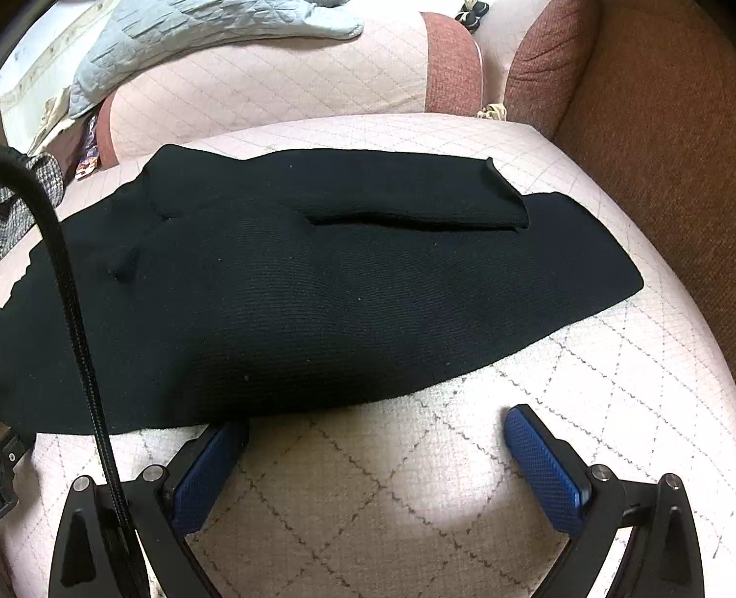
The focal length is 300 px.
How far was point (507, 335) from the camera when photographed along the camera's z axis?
0.11m

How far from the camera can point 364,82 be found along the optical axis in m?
0.38

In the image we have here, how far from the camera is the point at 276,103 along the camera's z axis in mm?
396

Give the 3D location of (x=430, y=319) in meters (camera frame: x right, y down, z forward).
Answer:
(0.023, 0.007, 0.109)

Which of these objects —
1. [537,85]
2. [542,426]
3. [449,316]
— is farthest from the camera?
[537,85]

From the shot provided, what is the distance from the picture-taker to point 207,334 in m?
0.08

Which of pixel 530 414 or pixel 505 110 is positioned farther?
pixel 505 110

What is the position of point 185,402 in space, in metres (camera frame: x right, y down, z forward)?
(-0.062, 0.034, 0.085)

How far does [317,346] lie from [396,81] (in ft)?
1.50

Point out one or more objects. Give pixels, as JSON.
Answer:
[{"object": "black cable", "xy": [72, 317]}, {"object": "brown armrest", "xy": [674, 170]}, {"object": "pale blue quilted cloth", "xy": [200, 19]}]

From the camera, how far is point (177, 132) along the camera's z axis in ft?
1.34

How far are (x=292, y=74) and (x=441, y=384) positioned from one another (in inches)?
19.12

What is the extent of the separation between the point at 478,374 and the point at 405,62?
1.520 feet

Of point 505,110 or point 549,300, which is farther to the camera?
point 505,110

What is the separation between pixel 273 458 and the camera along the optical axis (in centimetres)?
8.9

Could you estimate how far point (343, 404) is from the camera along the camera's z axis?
99 mm

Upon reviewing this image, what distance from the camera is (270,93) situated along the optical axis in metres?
0.39

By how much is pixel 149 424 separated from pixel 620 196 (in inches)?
19.70
